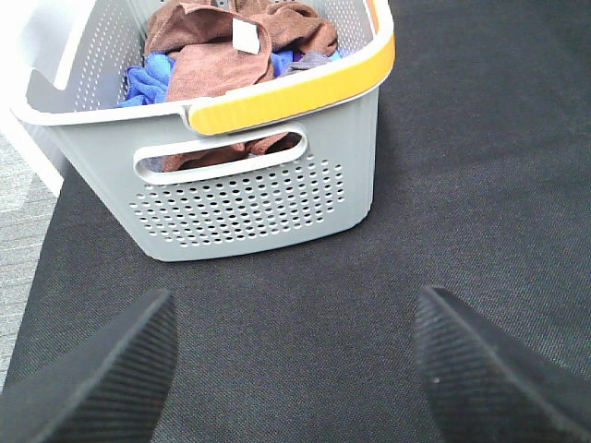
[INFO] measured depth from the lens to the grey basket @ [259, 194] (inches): 14.3
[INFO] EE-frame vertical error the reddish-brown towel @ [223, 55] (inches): 1.8 up
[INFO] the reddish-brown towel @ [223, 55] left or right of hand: left
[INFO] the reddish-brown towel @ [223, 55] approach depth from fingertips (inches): 15.5
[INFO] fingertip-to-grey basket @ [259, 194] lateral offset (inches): 0.9 left
